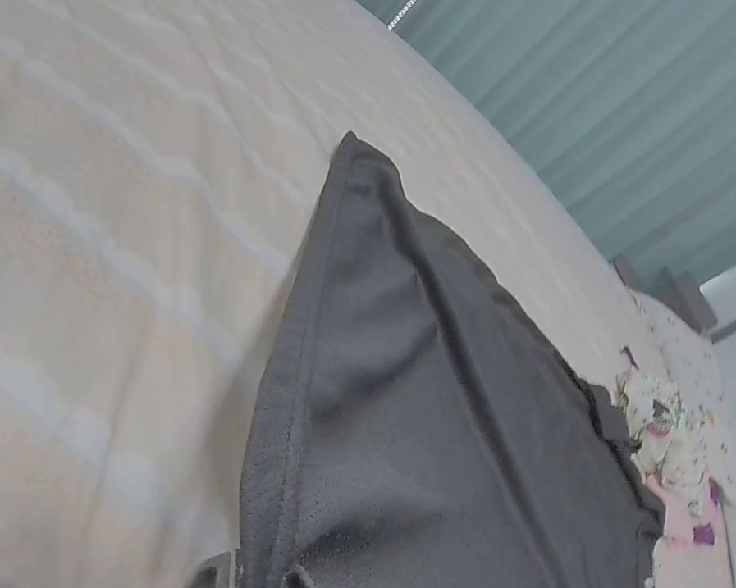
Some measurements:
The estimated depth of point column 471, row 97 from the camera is 1.60 meters.
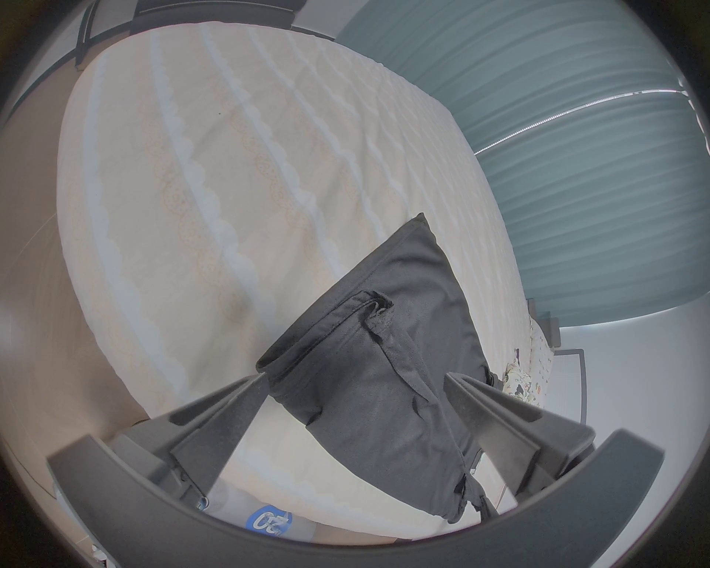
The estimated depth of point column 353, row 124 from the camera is 0.22 meters.
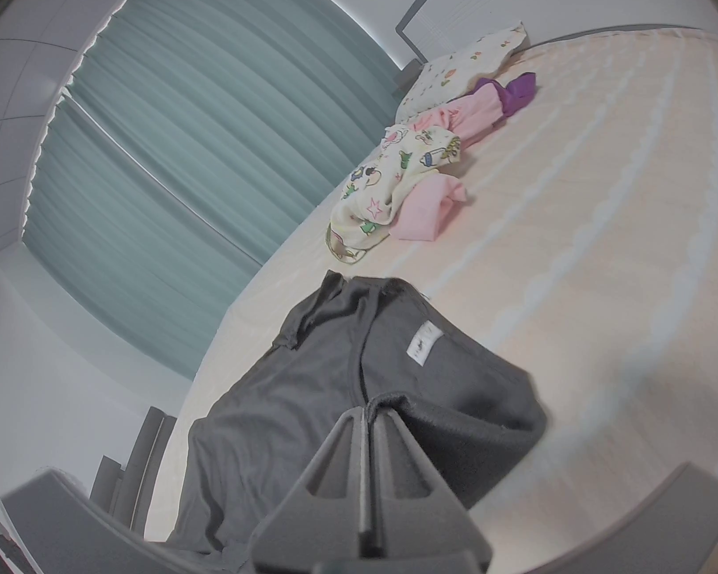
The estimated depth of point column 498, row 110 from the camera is 0.28 meters.
